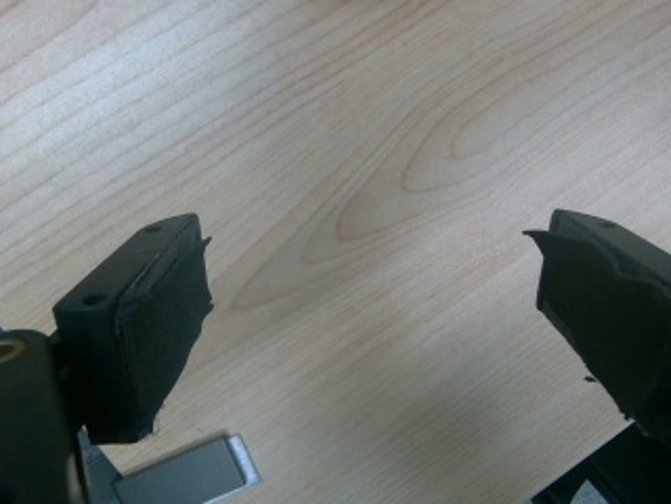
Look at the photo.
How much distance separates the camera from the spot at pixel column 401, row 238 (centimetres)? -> Approximately 17.0 cm.
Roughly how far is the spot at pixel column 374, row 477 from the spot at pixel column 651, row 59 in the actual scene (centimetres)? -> About 19.4 cm apart.
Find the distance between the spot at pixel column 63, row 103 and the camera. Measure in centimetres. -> Approximately 15.8 cm.
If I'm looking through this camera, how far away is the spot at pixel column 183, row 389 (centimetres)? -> Looks like 16.7 cm.
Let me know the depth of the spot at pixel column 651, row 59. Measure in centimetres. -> The depth is 17.3 cm.
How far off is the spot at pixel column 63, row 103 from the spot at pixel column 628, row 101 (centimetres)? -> Close to 20.9 cm.
